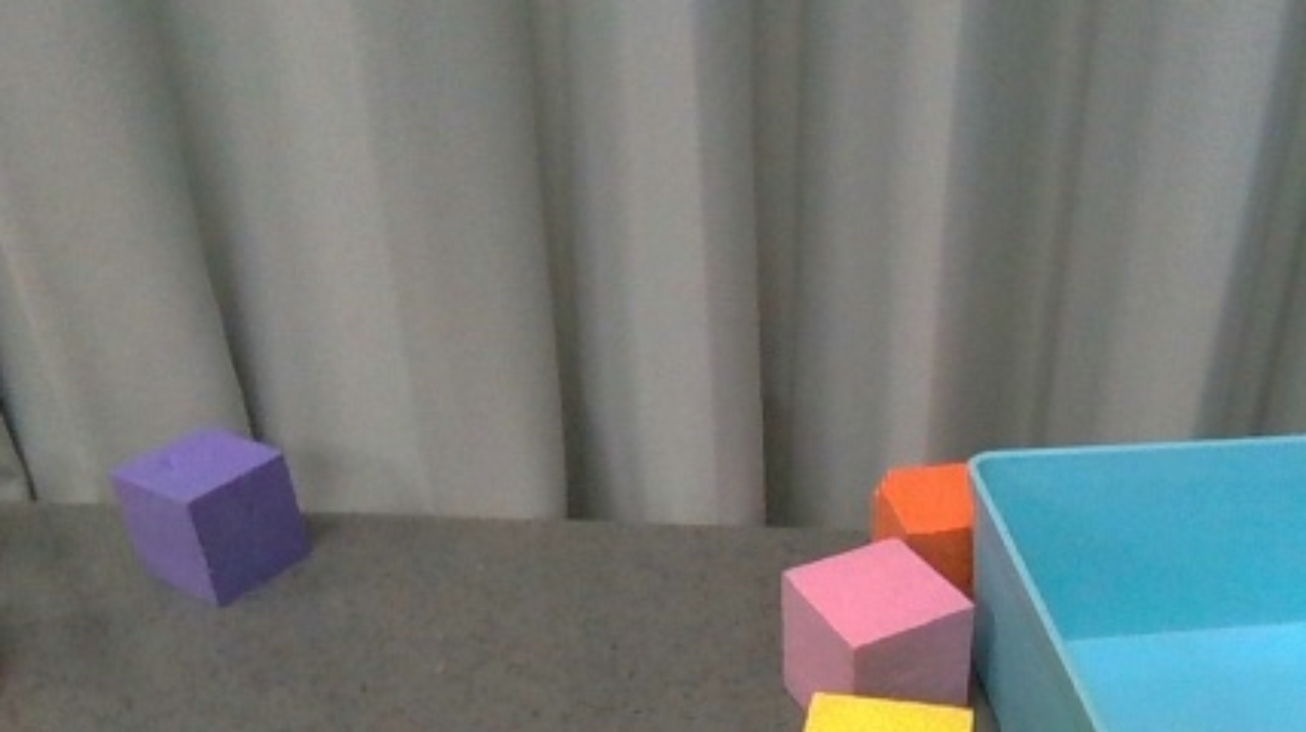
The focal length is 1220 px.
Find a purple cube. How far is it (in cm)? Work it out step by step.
Location: (209, 498)
Edges: (139, 549), (292, 481)
Span in pixels = sqrt((292 - 139)^2 + (549 - 481)^2) = 167 px
Actual span: about 8.4 cm
Depth = focal length * actual span / span in pixels = 1220 * 8.4 / 167 = 61.4 cm
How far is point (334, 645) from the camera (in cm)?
58.1
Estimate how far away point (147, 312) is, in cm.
61.8
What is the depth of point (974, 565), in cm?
54.1
